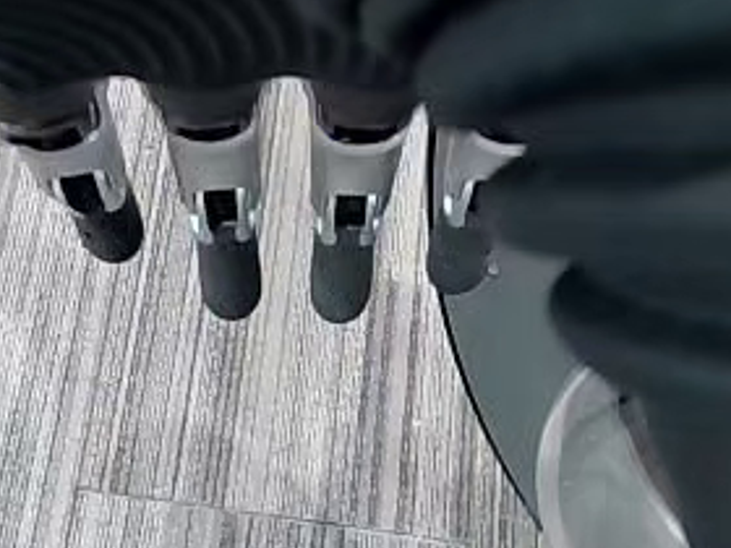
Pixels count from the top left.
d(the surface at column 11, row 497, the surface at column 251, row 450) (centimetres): 16.5
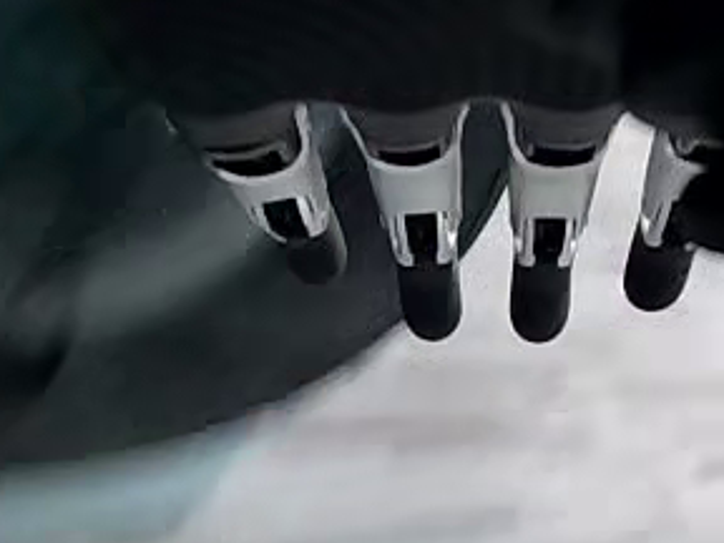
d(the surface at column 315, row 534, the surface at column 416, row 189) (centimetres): 54.5
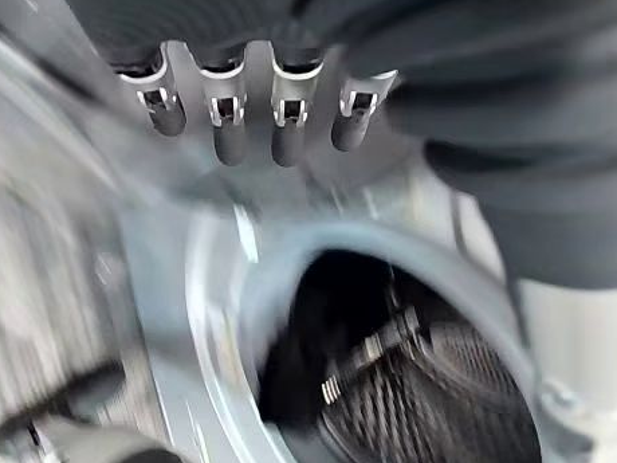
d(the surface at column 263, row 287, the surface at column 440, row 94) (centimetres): 38.5
